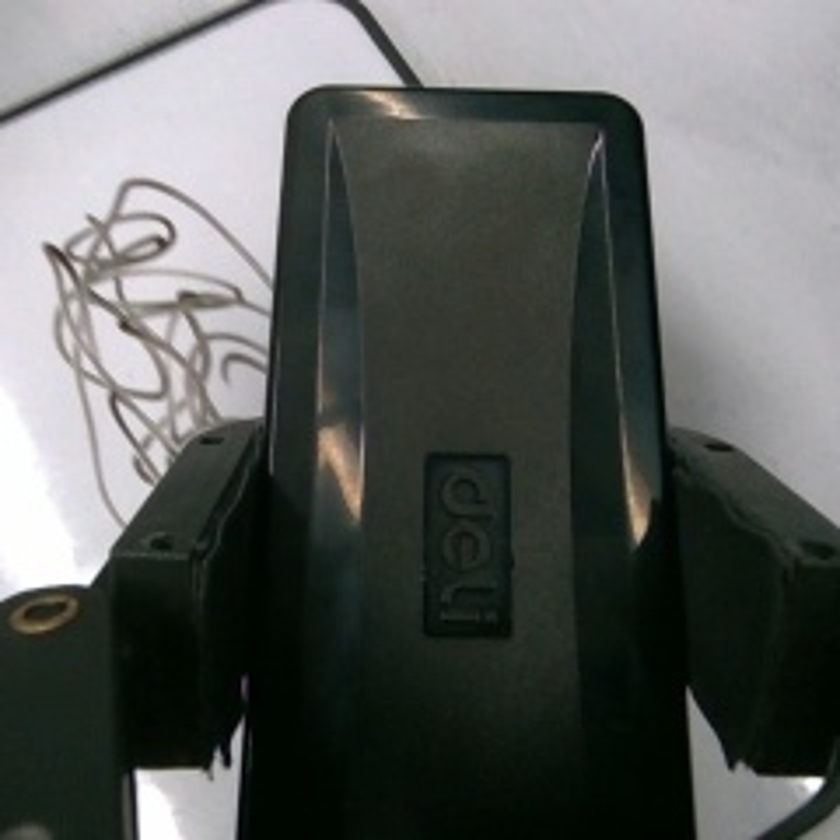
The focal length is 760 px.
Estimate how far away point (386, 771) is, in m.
0.070
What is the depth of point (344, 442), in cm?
8.0
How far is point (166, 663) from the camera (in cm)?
6.3
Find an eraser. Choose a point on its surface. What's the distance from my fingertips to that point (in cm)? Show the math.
Where the fingertips would meet: at (436, 464), depth ≈ 11.2 cm
Eraser: at (460, 456), depth ≈ 7.9 cm
Forward = object depth - fingertip depth = 7.9 - 11.2 = -3.3 cm
Right of the fingertips ≈ 0.0 cm
Down from the fingertips ≈ -0.3 cm
Straight-line distance = √(forward² + right² + down²) = √((-3.3)² + 0.0² + (-0.3)²) = 3.3 cm
